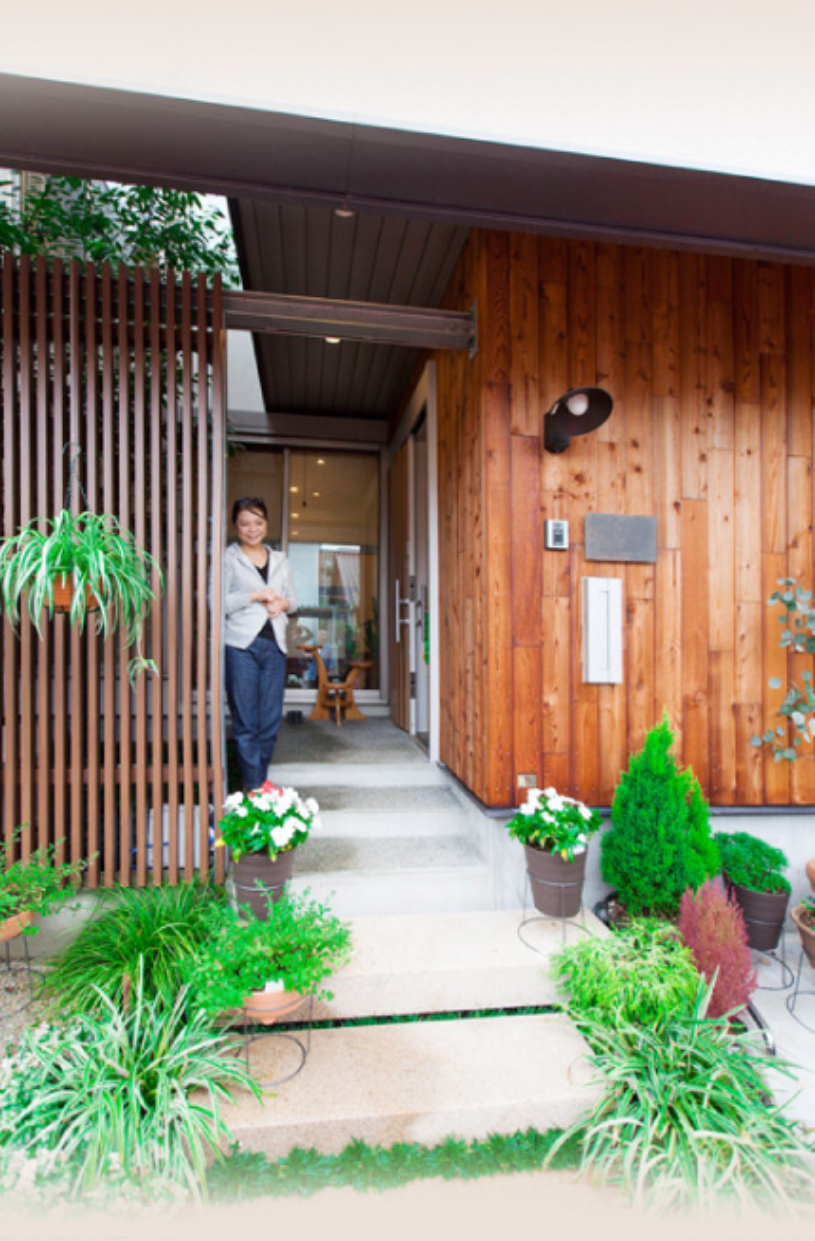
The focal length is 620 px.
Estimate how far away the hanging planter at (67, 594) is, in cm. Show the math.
Opposite edges: (53, 599), (97, 599)
Actual size ≈ 16.5 cm
Size in the image = 97 − 53 = 44 px
Distance = focal length × actual size ÷ size in the image = 620 × 16.5 ÷ 44 = 232.5 cm
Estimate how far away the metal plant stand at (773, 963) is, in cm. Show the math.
Opposite edges: (781, 934), (790, 990)
Actual size ≈ 25.6 cm
Size in the image = √((790 − 781)² + (990 − 934)²) = 57 px
Distance = focal length × actual size ÷ size in the image = 620 × 25.6 ÷ 57 = 278.5 cm
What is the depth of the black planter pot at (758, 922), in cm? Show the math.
Opposite edges: (758, 892), (758, 951)
Actual size ≈ 26.7 cm
Size in the image = 951 − 892 = 59 px
Distance = focal length × actual size ÷ size in the image = 620 × 26.7 ÷ 59 = 280.6 cm
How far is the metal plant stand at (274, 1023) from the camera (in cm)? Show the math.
Opposite edges: (277, 989), (276, 1089)
Actual size ≈ 32.2 cm
Size in the image = √((277 − 276)² + (1089 − 989)²) = 100 px
Distance = focal length × actual size ÷ size in the image = 620 × 32.2 ÷ 100 = 199.6 cm
